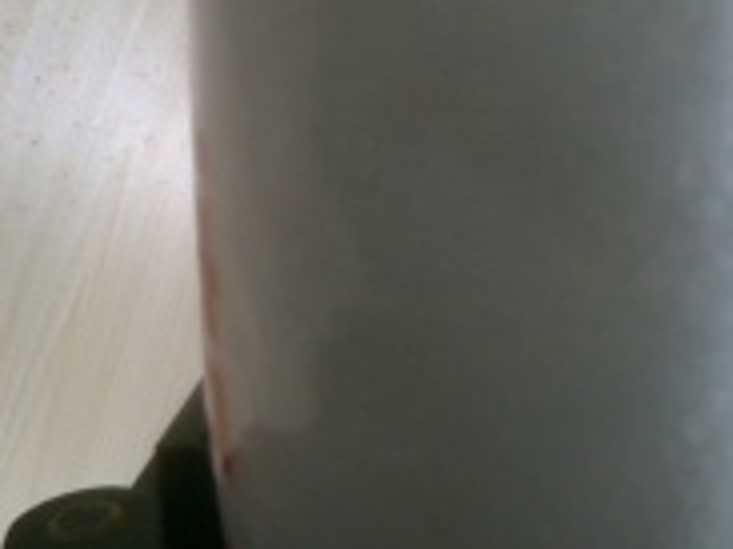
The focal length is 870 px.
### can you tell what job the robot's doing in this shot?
not clear, something is blocking most of the view

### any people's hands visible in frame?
no

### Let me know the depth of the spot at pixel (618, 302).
0.051 m

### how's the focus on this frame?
poor, pretty blurry

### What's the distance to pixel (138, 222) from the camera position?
0.311 m

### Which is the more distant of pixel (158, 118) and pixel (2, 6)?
Pixel (158, 118)

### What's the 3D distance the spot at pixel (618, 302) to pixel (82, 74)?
0.228 m

